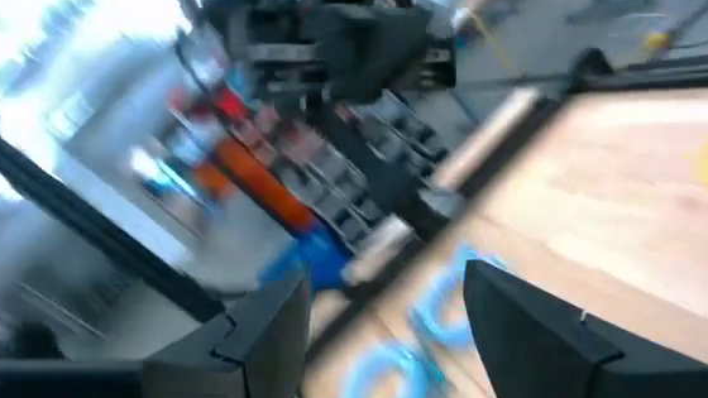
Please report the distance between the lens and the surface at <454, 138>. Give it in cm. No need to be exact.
About 301 centimetres.
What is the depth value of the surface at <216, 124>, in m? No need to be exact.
About 2.58 metres.
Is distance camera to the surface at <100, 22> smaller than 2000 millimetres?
No.
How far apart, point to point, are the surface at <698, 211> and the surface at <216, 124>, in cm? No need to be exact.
About 252 centimetres.
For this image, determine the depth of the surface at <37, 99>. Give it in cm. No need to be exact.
About 371 centimetres.
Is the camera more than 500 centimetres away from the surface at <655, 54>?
No.
